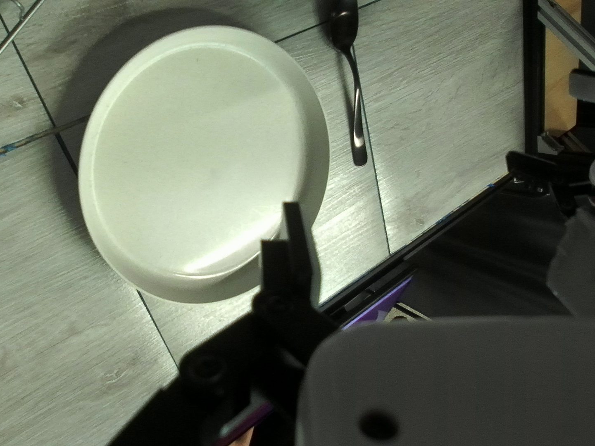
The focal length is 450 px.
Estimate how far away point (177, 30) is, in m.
0.372
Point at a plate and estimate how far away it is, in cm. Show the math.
Pixel: (205, 146)
Endpoints: (110, 266), (292, 58)
Apparent size = √((292 - 110)² + (266 - 58)²) = 276 px
Actual size ≈ 25.1 cm
Depth = focal length × actual size / apparent size = 450 × 25.1 / 276 = 40.9 cm
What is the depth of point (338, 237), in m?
0.537
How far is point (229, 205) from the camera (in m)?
0.443
